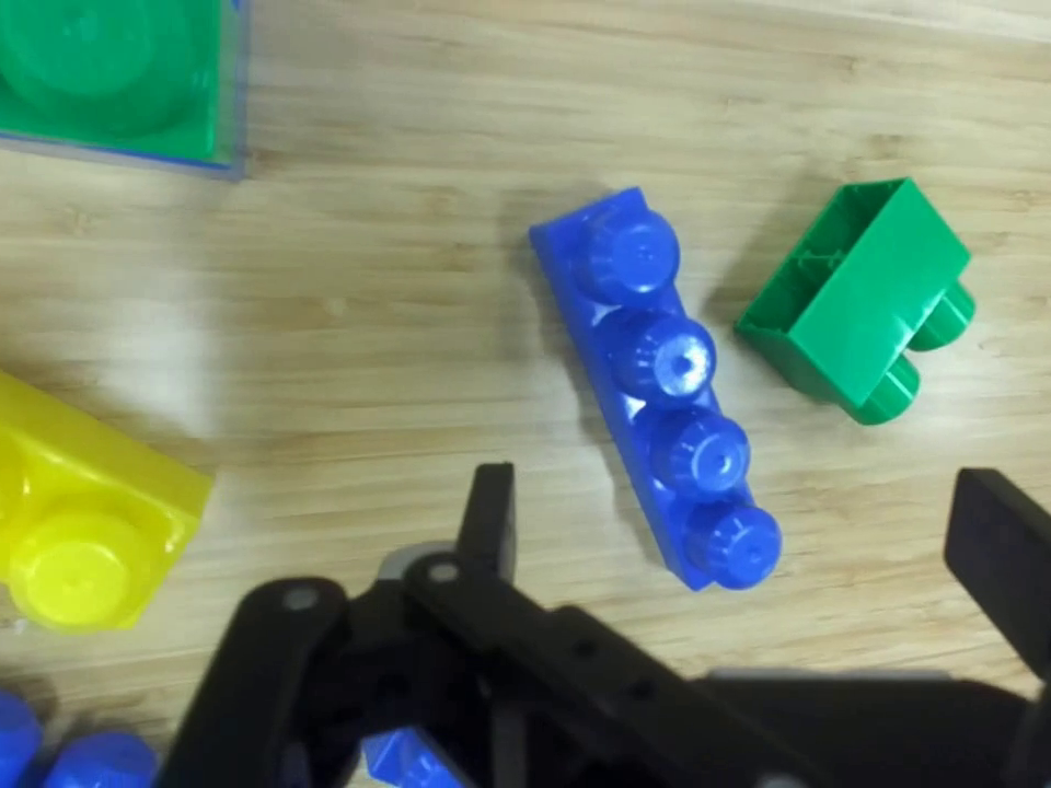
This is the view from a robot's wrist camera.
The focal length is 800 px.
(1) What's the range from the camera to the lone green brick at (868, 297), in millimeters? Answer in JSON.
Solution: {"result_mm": 253}
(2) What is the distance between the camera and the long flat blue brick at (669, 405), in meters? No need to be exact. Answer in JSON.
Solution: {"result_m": 0.23}
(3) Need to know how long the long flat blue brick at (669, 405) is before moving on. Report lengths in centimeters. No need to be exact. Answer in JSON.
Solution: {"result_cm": 12}
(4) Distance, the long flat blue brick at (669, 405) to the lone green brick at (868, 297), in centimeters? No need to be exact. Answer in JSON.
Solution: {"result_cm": 8}
